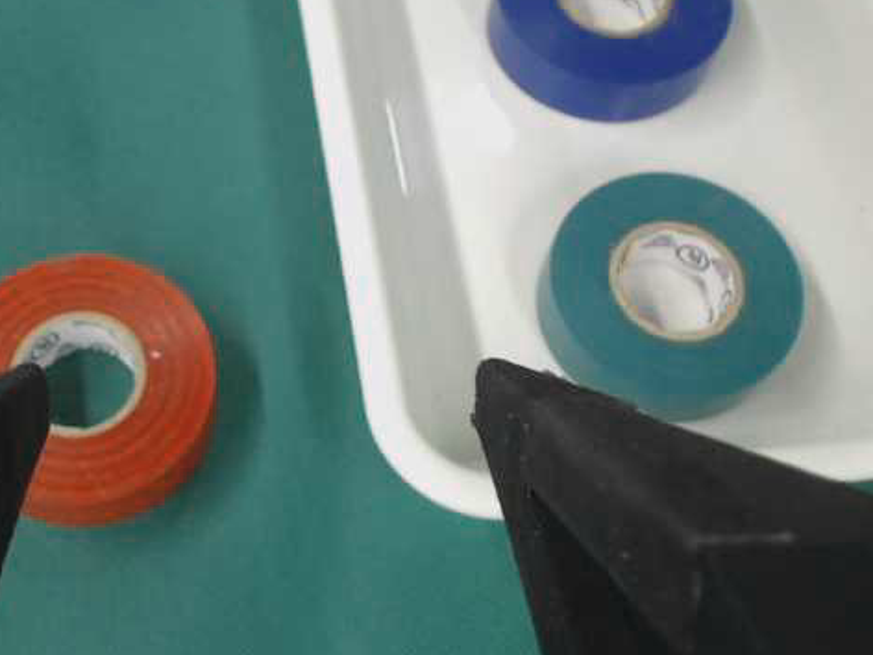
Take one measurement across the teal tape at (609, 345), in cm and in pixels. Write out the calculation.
Real size ≈ 6.9 cm
Opposite edges: (553, 244), (793, 345)
Size in pixels = √((793 - 553)² + (345 - 244)²) = 260 px
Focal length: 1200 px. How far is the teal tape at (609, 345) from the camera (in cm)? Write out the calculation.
Distance = focal length · real size / size in pixels = 1200 · 6.9 / 260 = 31.8 cm
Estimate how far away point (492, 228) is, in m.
0.359
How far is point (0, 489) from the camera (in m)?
0.140
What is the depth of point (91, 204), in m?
0.361
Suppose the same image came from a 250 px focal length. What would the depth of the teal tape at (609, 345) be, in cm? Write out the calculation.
Distance = focal length · real size / size in pixels = 250 · 6.9 / 260 = 6.6 cm
